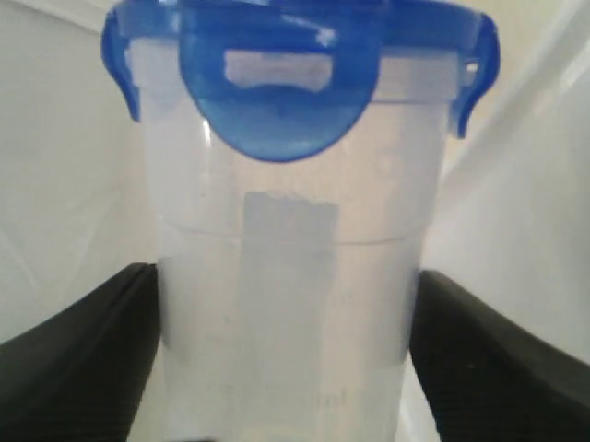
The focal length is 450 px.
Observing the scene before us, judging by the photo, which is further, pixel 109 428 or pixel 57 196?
pixel 57 196

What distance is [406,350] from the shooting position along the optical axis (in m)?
0.115

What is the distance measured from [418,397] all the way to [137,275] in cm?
18.4

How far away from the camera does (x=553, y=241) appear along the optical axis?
0.641 ft

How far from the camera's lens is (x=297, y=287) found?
3.63 inches

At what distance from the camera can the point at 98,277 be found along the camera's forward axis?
1.356 feet

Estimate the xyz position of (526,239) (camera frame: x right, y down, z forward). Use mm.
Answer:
(105, 18, 206)

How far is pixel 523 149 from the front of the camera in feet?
0.702

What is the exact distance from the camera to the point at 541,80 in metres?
0.213

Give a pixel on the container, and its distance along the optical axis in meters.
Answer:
[285, 277], 0.092 meters

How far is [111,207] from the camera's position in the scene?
0.450 m

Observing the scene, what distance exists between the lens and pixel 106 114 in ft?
1.621

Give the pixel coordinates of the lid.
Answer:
(295, 55)

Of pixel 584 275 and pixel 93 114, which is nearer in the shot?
pixel 584 275

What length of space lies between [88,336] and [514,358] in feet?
0.235

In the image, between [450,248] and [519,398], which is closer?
[519,398]

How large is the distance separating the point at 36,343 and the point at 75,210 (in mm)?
389

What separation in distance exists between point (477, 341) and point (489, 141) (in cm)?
16.8

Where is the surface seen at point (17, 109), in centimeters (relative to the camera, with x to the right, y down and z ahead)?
(-26.5, -8.8, 44.0)
